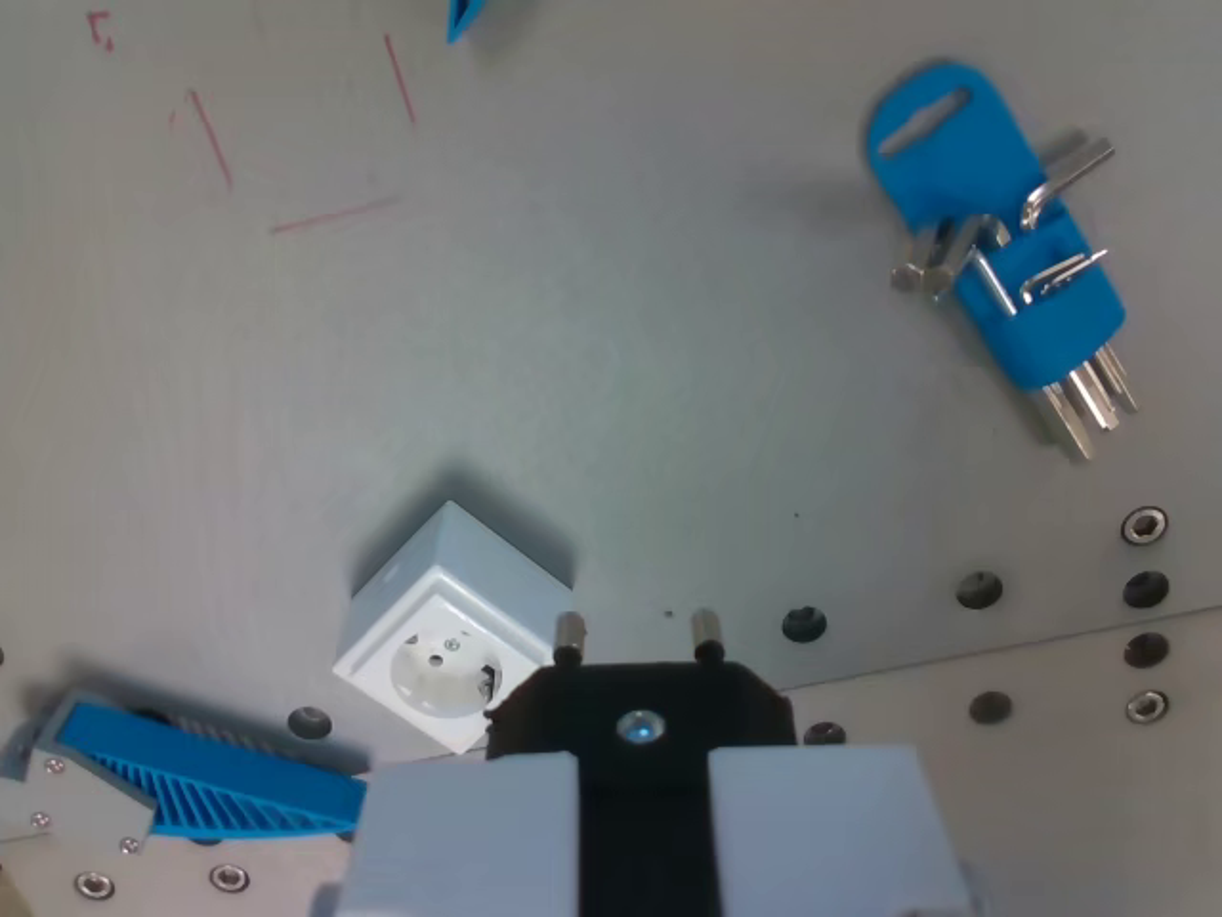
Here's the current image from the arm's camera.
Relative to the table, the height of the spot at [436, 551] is 4 cm.
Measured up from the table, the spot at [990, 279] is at 2 cm.
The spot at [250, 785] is 3 cm above the table.
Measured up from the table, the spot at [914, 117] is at 0 cm.
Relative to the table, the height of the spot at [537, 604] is 3 cm.
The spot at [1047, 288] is 2 cm above the table.
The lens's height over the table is 39 cm.
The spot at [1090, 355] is 2 cm above the table.
